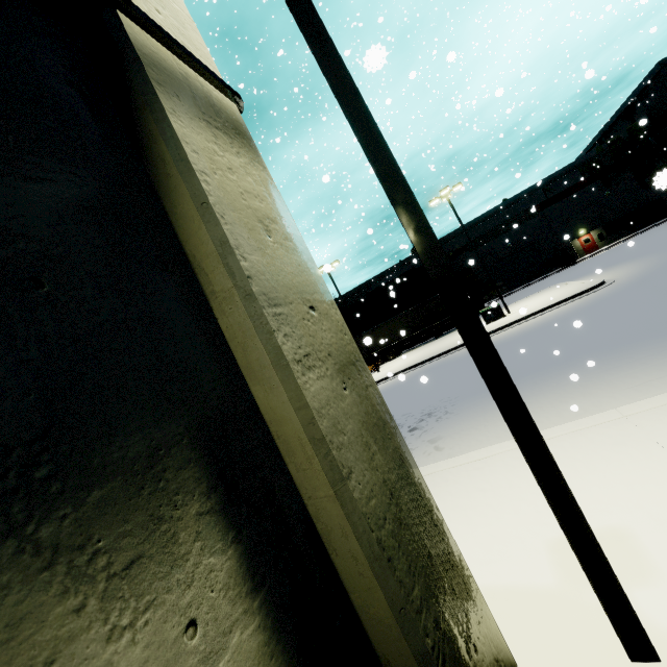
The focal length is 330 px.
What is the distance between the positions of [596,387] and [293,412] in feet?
27.4

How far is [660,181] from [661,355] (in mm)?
6047

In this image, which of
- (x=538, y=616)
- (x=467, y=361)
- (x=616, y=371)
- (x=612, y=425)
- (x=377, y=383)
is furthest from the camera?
(x=377, y=383)

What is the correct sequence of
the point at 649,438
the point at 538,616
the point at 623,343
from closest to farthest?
the point at 538,616 < the point at 649,438 < the point at 623,343

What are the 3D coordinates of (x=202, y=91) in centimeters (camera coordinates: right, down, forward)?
(-79, -147, 202)

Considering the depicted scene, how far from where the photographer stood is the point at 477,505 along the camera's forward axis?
488cm

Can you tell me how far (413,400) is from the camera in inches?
551

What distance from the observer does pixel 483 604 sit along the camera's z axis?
2127 mm

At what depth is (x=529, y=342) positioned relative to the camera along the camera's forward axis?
45.9ft

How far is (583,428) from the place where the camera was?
17.9 ft

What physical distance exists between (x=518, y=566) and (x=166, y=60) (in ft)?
17.1

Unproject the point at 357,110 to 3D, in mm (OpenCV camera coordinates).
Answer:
(190, -1729, 2592)

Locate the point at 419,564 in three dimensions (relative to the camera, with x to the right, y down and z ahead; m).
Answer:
(0.43, 1.15, 1.66)

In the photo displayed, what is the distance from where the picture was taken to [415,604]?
4.81ft

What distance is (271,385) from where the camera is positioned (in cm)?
146

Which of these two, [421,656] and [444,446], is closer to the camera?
[421,656]

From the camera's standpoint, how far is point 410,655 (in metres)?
1.38

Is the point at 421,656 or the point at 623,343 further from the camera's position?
the point at 623,343

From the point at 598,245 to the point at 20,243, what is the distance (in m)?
52.6

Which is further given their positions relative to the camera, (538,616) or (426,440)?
(426,440)

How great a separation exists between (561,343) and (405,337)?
1992cm

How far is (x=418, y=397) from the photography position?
14.1 m

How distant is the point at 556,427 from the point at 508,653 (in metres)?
4.66
